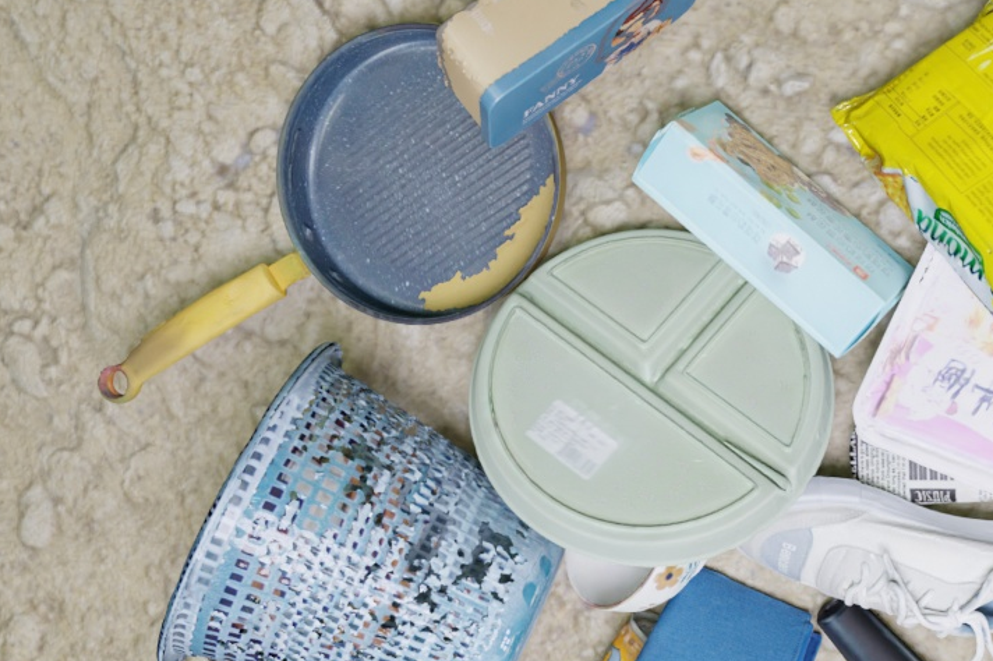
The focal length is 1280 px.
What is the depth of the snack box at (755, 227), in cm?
79.3
